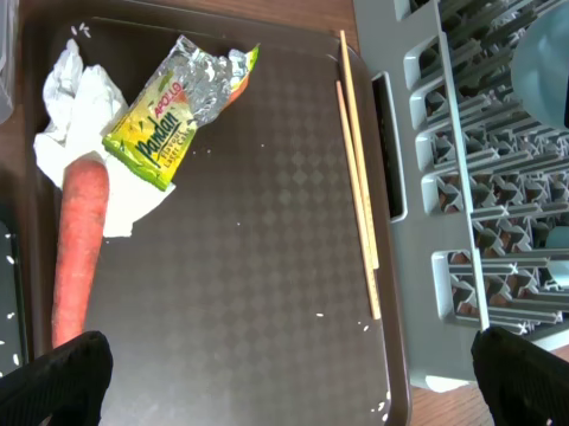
Q: What's farther from the viewpoint: the orange carrot @ 77,256 or the yellow-green wrapper @ 167,118?
A: The yellow-green wrapper.
Q: checking depth order, the brown tray @ 255,272 or pixel 536,230 nearer the camera?
A: The brown tray @ 255,272.
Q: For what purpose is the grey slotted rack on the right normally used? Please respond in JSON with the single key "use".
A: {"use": "holding and drying washed dishes"}
Q: Figure out whether pixel 274,161 or pixel 116,59 is nearer the camera.
A: Pixel 116,59.
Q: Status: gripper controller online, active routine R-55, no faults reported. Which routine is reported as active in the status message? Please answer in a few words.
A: Routine R-55
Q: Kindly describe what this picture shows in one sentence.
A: The picture shows a brown tray holding a carrot, a crumpled white tissue, a yellow-green wrapper and two thin wooden sticks, beside a grey dish rack, with dark gripper fingers at the lower edges.
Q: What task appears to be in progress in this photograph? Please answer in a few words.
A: Sorting or clearing items from a tray
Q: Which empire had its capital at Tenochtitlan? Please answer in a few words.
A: The Aztec Empire
